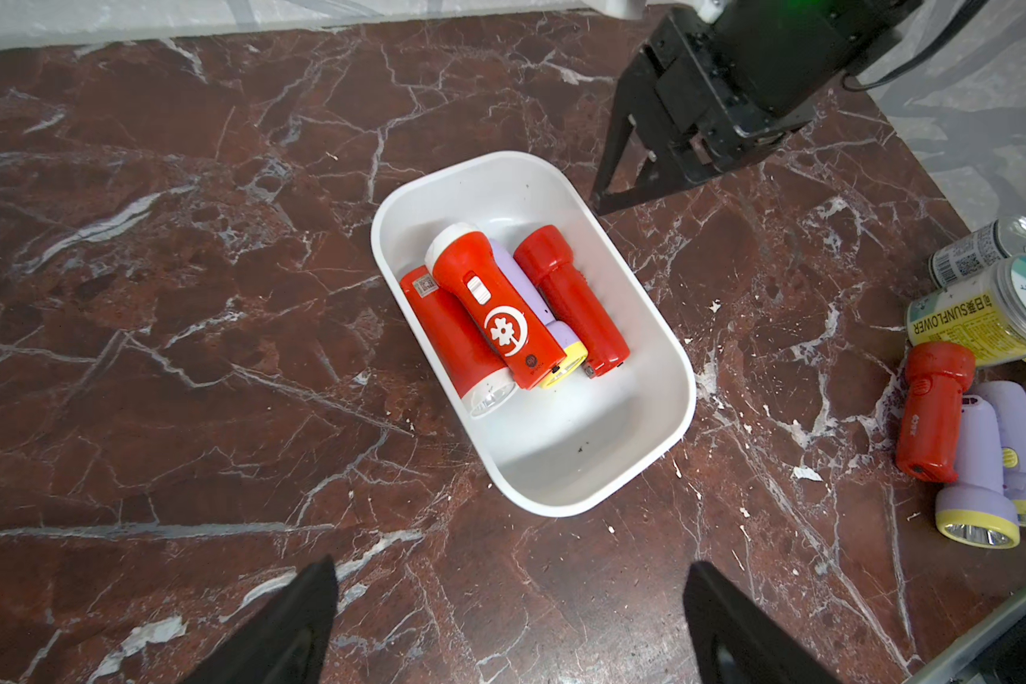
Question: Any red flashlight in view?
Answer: Yes.

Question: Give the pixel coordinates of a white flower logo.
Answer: (503,333)

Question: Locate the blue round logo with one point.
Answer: Blue round logo not found.

